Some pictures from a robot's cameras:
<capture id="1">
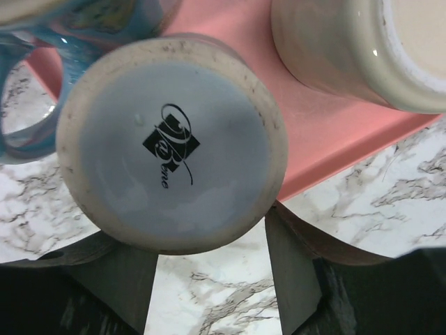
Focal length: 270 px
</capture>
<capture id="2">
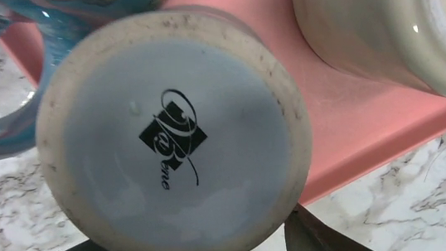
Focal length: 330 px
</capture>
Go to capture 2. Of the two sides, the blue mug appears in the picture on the left.
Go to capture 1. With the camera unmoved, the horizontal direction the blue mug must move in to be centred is right.
